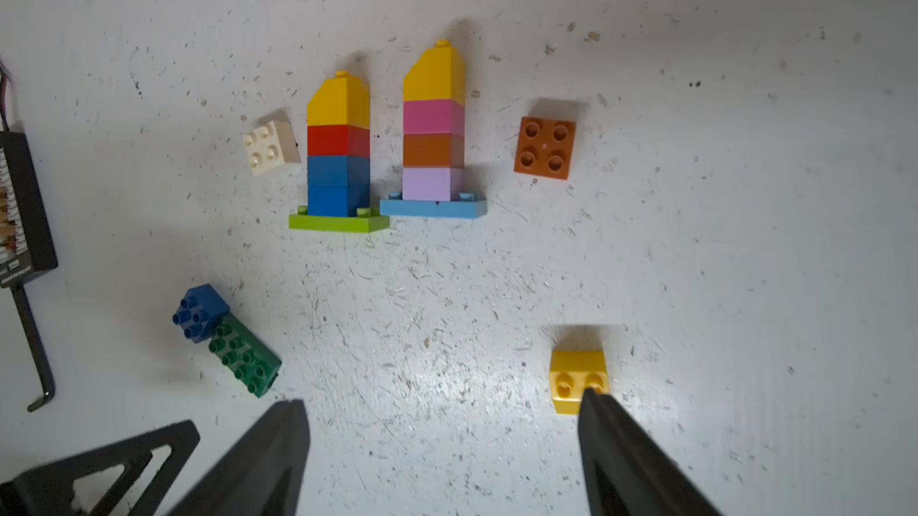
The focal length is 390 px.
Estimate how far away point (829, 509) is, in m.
0.210
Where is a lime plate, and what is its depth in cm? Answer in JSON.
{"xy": [340, 225], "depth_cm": 26.1}
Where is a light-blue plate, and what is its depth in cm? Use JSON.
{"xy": [434, 210], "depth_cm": 23.8}
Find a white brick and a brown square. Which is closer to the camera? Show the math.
White brick: at (271, 147), depth: about 29.1 cm
Brown square: at (544, 147), depth: about 23.1 cm
Compare the depths: 23.1 < 29.1
Closer: brown square
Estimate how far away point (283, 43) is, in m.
0.308
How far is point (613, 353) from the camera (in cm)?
24.0
